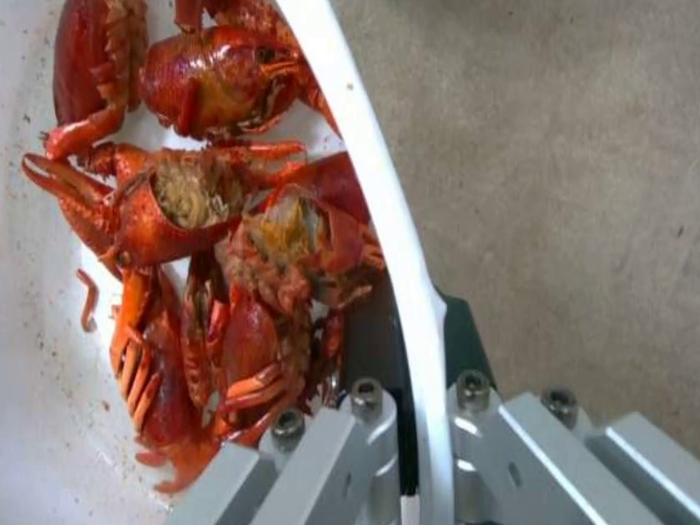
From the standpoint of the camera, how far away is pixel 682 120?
60.5 centimetres

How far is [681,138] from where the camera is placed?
60.7cm

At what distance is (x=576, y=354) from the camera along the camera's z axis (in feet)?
2.211

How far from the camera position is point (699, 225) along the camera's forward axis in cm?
60.4

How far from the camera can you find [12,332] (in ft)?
0.642

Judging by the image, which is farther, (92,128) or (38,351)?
(38,351)

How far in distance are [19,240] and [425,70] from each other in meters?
0.680

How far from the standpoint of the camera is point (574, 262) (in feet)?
2.200

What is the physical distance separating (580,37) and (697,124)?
20.3 centimetres

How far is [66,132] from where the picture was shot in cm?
16.2

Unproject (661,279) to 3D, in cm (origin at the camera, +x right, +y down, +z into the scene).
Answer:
(49.9, 2.0, 62.6)

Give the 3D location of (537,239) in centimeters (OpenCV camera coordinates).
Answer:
(32.6, -3.0, 68.9)

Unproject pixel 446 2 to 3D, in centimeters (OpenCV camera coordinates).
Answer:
(17.6, -35.3, 72.4)

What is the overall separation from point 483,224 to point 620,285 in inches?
9.09

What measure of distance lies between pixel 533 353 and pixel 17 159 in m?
0.716

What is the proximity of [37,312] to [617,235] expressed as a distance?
2.431 feet

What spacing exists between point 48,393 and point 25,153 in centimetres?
8.6

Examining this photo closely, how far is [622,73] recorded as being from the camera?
63.0cm

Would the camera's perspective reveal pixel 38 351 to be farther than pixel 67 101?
Yes

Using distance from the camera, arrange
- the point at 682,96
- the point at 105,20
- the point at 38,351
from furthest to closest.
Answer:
the point at 682,96 > the point at 38,351 > the point at 105,20

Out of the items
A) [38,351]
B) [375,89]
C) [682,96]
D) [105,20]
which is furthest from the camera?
[375,89]

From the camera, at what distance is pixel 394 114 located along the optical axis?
2.534ft
